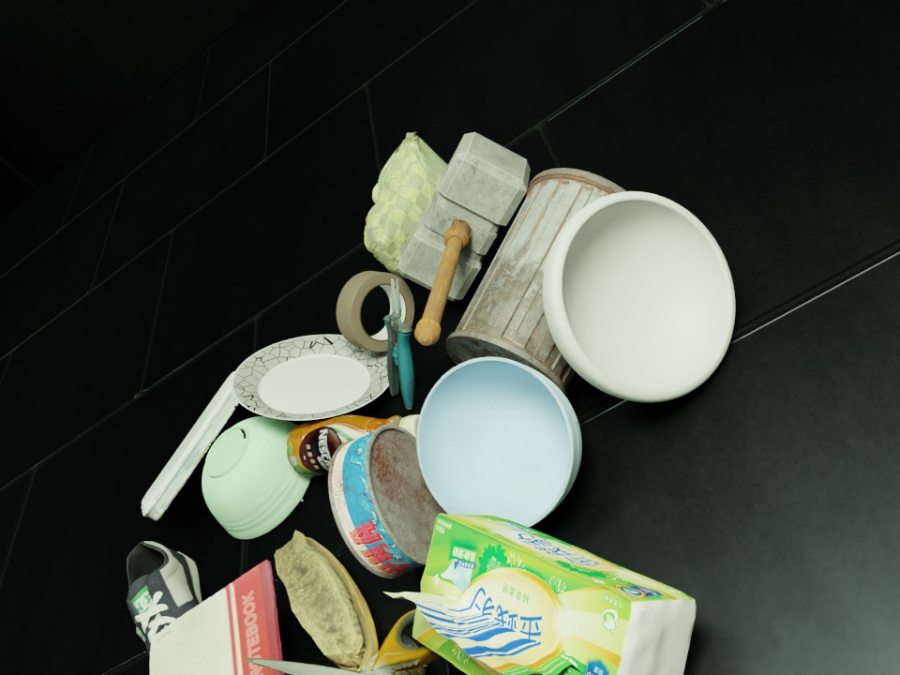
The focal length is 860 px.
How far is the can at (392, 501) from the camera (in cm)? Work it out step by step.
Opposite edges: (359, 438), (409, 571)
Real size: about 12.8 cm
Apparent size = sqrt((409 - 359)^2 + (571 - 438)^2) = 142 px
Depth = focal length * real size / apparent size = 860 * 12.8 / 142 = 77.5 cm
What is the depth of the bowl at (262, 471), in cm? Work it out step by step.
Opposite edges: (254, 416), (254, 538)
Real size: about 14.2 cm
Apparent size = 538 - 416 = 122 px
Depth = focal length * real size / apparent size = 860 * 14.2 / 122 = 100.1 cm
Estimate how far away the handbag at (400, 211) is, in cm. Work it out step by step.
Opposite edges: (425, 142), (373, 256)
Real size: about 16.2 cm
Apparent size = sqrt((425 - 373)^2 + (256 - 142)^2) = 125 px
Depth = focal length * real size / apparent size = 860 * 16.2 / 125 = 111.5 cm
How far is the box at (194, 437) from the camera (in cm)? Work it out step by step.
Opposite edges: (235, 377), (141, 512)
Real size: about 20.8 cm
Apparent size = sqrt((235 - 141)^2 + (512 - 377)^2) = 165 px
Depth = focal length * real size / apparent size = 860 * 20.8 / 165 = 108.4 cm
